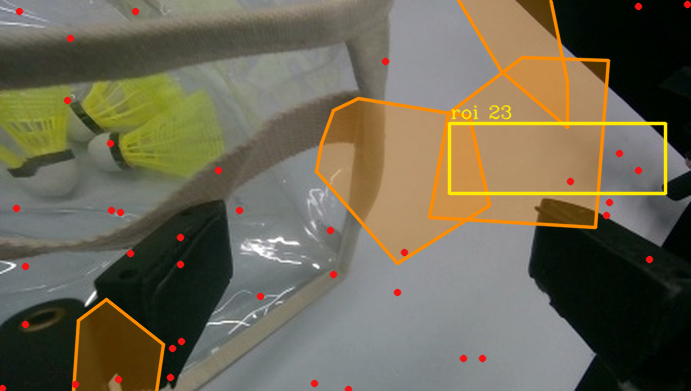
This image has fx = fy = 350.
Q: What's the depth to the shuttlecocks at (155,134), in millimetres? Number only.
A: 220
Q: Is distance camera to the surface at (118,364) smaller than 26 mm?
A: no
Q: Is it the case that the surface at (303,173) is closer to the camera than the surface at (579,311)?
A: no
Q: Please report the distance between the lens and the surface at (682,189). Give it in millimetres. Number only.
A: 396
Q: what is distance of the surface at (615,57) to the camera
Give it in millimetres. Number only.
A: 586
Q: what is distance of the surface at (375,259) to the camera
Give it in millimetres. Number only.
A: 273
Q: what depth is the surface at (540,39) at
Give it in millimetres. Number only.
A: 548
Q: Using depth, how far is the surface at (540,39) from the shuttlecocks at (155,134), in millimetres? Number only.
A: 575
